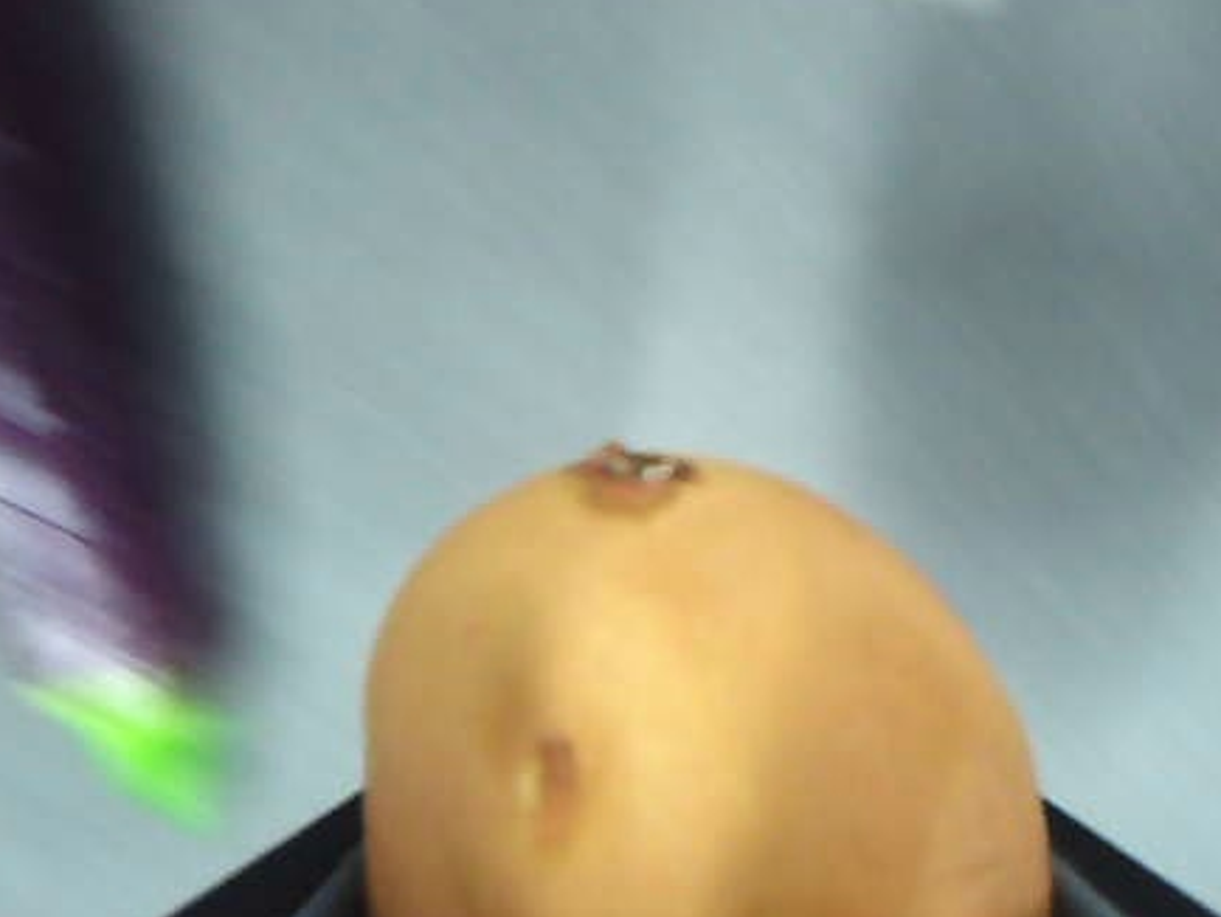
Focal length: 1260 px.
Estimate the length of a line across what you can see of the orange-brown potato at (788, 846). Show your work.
Physical size ≈ 5.5 cm
Opposite edges: (367, 846), (1045, 846)
Apparent size = 1045 - 367 = 678 px
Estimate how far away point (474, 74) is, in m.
0.227
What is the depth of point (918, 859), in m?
0.089
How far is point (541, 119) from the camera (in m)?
0.227
